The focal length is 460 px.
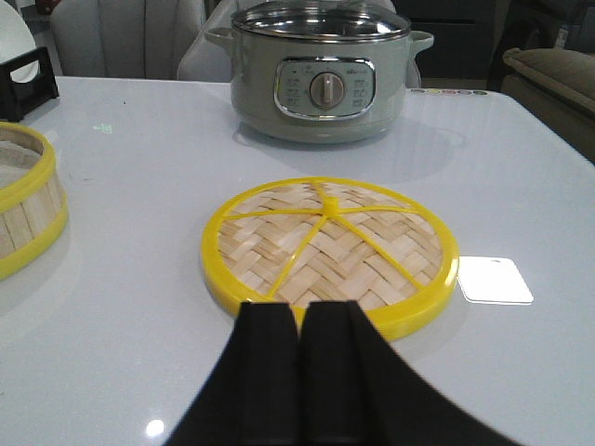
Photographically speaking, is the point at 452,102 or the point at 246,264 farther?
the point at 452,102

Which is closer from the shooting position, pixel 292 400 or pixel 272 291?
pixel 292 400

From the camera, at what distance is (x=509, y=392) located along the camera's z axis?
0.292 meters

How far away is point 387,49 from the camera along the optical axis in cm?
55.3

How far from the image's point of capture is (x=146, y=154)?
0.577 meters

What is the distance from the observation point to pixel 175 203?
0.477m

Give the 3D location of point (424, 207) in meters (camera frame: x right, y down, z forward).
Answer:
(0.127, -0.004, 0.449)

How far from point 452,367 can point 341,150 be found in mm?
355

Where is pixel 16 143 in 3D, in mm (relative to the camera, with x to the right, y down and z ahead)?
(-285, -70, 473)

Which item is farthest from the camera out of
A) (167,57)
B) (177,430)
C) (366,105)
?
(167,57)

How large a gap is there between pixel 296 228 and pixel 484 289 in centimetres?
16.2

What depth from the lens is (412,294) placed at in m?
0.335

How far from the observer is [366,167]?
1.856ft

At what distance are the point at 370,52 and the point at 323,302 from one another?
48.3cm

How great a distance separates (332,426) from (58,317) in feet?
1.035

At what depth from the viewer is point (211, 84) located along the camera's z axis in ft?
2.786

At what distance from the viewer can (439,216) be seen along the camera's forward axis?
18.68 inches

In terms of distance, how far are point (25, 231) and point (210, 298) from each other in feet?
0.541

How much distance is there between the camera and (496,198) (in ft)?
1.672

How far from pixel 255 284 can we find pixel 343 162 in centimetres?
28.4

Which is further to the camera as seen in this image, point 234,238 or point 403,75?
point 403,75

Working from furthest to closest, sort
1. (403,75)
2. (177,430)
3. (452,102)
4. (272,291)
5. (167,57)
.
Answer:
1. (167,57)
2. (452,102)
3. (403,75)
4. (272,291)
5. (177,430)

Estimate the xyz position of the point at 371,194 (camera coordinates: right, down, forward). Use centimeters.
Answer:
(7.6, -1.7, 45.1)
